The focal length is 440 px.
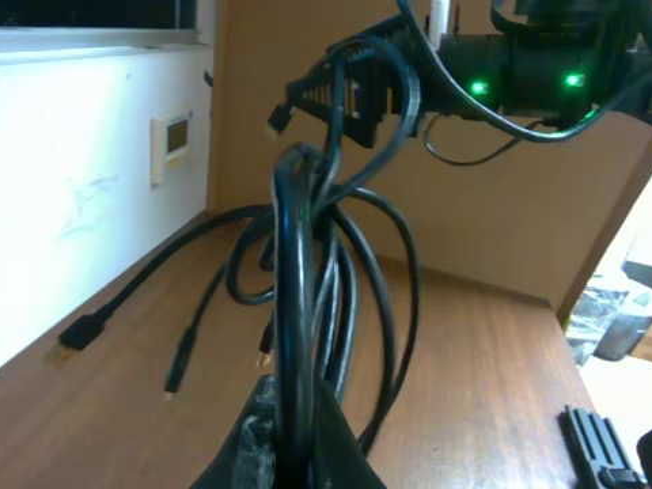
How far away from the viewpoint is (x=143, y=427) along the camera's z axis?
0.509 m

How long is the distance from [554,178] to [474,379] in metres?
0.430

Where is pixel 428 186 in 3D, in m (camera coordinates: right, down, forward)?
(0.211, -0.120, 0.927)

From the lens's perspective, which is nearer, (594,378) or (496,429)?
(496,429)

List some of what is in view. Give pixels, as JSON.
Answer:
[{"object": "strands", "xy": [307, 273]}]

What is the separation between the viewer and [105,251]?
70.8 centimetres

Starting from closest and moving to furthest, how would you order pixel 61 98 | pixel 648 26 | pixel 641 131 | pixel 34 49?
pixel 648 26, pixel 34 49, pixel 61 98, pixel 641 131

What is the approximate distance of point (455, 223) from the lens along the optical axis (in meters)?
0.946

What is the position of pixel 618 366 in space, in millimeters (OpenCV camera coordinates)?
(1510, 629, 2347)

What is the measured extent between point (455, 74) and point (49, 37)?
1.668 feet

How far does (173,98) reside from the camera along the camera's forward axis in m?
0.795

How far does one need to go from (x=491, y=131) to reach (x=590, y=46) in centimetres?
58.2

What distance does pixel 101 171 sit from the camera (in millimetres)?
645

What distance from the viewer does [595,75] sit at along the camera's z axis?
0.985 ft

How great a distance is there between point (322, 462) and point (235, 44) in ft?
3.176

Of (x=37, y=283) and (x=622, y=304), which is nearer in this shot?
(x=37, y=283)

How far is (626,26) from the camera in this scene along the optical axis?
0.290m

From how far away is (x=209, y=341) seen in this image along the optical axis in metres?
0.660
